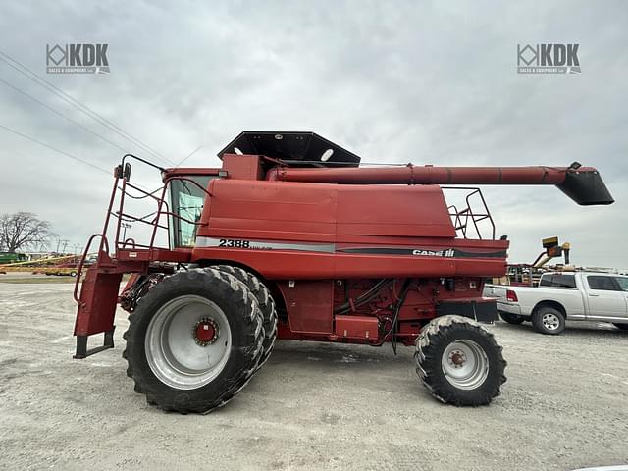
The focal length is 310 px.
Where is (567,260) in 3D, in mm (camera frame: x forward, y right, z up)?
(11539, 9582, -945)

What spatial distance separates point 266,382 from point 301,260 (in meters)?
1.61

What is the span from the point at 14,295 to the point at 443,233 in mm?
14700

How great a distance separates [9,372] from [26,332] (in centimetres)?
272

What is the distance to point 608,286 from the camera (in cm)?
849

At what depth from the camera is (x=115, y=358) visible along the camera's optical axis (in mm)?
4555

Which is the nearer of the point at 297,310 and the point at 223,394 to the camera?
the point at 223,394

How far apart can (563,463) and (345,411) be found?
5.86 ft

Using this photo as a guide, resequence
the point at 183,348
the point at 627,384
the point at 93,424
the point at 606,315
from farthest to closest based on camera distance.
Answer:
the point at 606,315, the point at 627,384, the point at 183,348, the point at 93,424

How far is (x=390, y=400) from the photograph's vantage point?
341 centimetres

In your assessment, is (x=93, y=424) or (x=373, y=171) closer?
(x=93, y=424)

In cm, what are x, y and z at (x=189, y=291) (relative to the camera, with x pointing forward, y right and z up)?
(319, -130, -59)

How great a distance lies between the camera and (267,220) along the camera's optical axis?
3.83 m

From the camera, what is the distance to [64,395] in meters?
3.28

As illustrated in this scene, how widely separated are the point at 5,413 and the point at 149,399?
1.27m

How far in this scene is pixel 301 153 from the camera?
506 cm

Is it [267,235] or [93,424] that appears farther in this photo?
[267,235]

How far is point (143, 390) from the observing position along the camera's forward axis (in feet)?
10.0

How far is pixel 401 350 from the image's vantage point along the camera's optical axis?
223 inches

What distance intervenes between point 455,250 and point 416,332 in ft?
4.12

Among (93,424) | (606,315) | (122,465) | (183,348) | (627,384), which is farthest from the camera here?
(606,315)

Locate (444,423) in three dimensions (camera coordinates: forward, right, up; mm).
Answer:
(2963, 1271, -1823)

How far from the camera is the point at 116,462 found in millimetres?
2242
